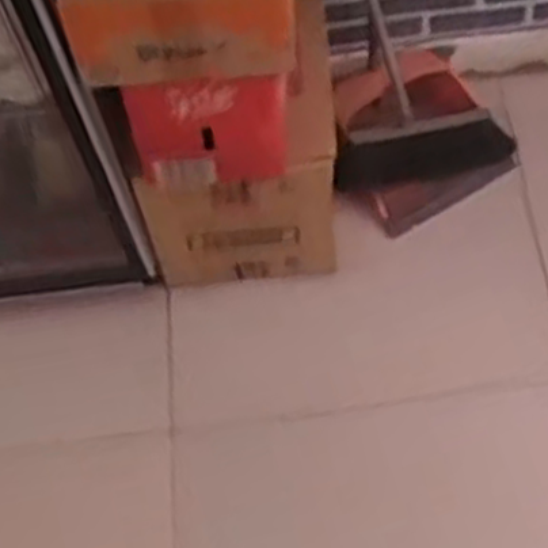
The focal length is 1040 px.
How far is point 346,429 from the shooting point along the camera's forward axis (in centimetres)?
157.0

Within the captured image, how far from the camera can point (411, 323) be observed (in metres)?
1.648

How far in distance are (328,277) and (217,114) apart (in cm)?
46.4

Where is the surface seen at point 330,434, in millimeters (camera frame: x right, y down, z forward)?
(86, 242, 1575)

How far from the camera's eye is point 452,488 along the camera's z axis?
4.978 feet

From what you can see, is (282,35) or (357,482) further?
(357,482)

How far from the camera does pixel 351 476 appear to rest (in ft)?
5.043

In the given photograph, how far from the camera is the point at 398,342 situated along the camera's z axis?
1632 mm

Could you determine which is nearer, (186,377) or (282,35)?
(282,35)

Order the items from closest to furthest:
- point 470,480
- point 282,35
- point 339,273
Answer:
point 282,35 → point 470,480 → point 339,273

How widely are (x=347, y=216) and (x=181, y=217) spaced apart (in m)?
0.288

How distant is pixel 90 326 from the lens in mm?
1672

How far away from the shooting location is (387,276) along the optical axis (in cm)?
169.4

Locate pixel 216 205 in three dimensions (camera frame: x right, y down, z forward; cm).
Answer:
(-8.3, -10.1, 154.6)

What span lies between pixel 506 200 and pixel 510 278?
154 mm

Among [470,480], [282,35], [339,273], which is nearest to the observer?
[282,35]

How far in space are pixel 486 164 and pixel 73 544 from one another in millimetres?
897

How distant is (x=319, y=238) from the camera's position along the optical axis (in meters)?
1.684

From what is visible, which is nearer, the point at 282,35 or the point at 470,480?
the point at 282,35

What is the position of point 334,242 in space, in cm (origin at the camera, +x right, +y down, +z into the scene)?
(9.9, -5.2, 169.5)

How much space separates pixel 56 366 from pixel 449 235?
667mm

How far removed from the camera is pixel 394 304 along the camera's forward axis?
167.0cm

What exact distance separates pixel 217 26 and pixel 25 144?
39.8cm
